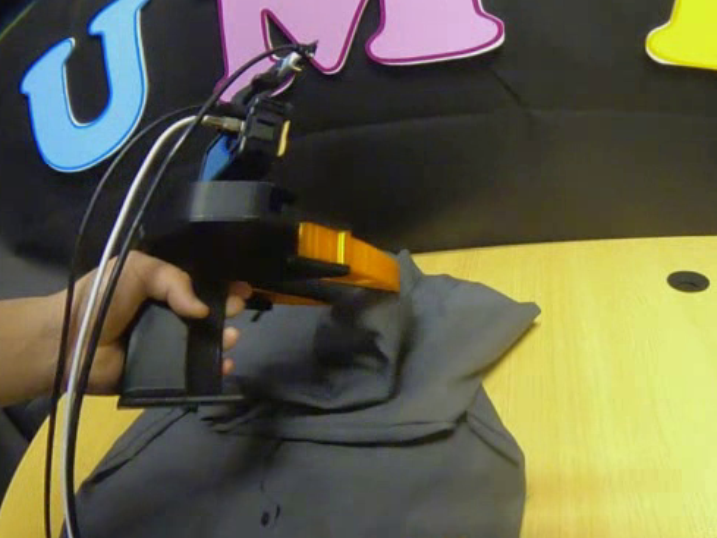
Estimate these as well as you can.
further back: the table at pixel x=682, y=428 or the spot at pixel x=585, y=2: spot at pixel x=585, y=2
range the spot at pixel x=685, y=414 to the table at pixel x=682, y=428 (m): 0.020
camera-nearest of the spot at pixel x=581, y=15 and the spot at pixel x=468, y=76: spot at pixel x=581, y=15
